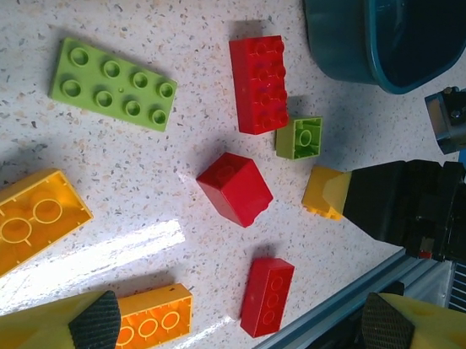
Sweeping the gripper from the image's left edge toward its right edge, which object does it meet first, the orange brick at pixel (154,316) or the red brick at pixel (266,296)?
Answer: The orange brick.
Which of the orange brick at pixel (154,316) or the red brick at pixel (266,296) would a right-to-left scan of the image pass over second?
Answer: The orange brick.
